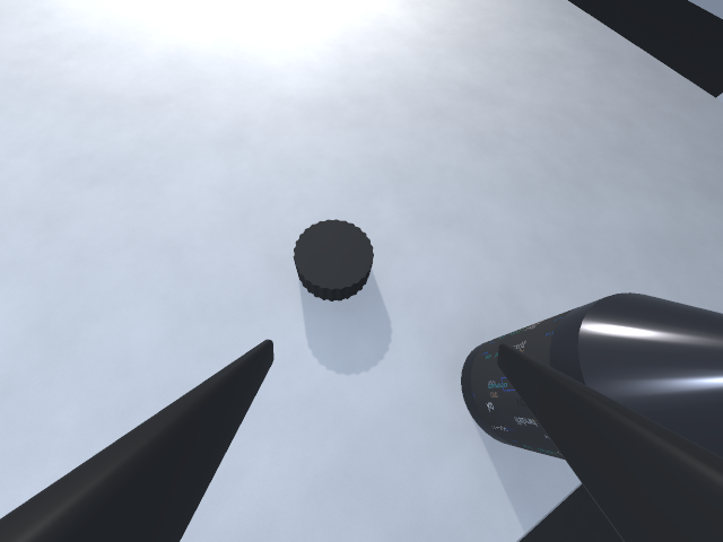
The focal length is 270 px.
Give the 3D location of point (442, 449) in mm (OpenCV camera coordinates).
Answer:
(50, 110, 167)

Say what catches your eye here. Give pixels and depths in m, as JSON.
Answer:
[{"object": "bottle", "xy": [615, 360], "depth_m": 0.089}, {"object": "cap", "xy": [333, 260], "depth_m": 0.188}]

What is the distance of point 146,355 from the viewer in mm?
174

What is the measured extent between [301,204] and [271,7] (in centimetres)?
34.2

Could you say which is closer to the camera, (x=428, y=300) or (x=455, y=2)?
(x=428, y=300)

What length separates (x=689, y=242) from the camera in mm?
258

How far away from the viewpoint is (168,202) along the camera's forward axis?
224mm

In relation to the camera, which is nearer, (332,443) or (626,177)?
(332,443)

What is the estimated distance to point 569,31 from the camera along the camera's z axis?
0.424m

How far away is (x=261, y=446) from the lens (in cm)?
15.9

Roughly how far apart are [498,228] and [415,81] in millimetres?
217

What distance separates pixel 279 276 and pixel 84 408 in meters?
0.135

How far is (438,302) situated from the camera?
0.208 m

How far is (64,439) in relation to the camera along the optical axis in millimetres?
152

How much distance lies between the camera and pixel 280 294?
0.655ft

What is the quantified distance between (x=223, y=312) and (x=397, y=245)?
0.141 metres

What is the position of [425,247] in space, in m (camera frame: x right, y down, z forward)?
(0.054, -0.019, 0.228)

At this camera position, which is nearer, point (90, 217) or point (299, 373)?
point (299, 373)
